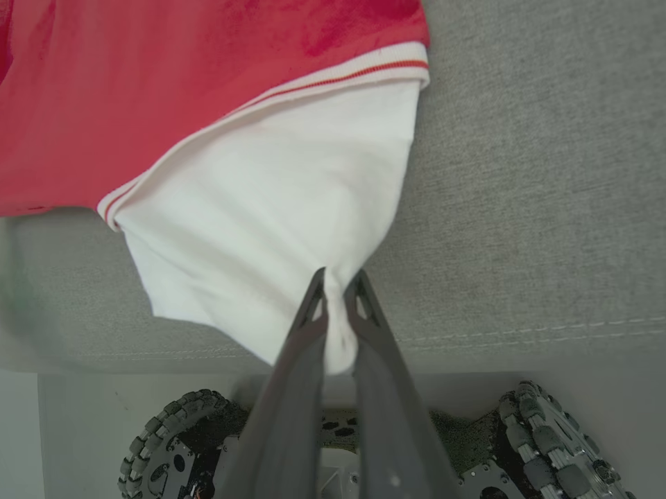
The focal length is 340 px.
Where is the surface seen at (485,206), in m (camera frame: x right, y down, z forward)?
(0.057, -0.016, 0.129)

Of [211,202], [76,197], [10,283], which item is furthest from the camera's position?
[10,283]

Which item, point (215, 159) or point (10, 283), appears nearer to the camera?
point (215, 159)

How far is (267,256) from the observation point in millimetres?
133

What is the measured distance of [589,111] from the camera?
11.4 centimetres

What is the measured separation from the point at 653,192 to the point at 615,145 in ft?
0.06

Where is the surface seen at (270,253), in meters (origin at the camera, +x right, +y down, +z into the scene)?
(-0.024, 0.002, 0.133)

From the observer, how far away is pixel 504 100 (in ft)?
0.41

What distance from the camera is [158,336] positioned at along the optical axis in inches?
8.45

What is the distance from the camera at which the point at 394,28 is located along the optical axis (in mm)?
135

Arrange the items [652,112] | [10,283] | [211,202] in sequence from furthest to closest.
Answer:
[10,283] > [211,202] > [652,112]

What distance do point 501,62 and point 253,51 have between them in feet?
0.36

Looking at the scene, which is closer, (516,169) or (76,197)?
(516,169)

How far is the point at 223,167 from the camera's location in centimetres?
15.0

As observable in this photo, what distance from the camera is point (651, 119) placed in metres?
0.11

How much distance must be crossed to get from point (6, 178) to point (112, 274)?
0.491 ft

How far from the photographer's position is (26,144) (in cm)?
26.2

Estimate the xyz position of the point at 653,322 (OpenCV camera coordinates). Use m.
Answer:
(0.105, 0.024, 0.111)

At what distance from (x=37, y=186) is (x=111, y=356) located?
139mm

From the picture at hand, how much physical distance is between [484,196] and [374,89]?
5.9cm

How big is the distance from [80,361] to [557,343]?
311 millimetres

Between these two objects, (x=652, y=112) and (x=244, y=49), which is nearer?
(x=652, y=112)

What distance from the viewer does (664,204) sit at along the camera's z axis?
0.11 m
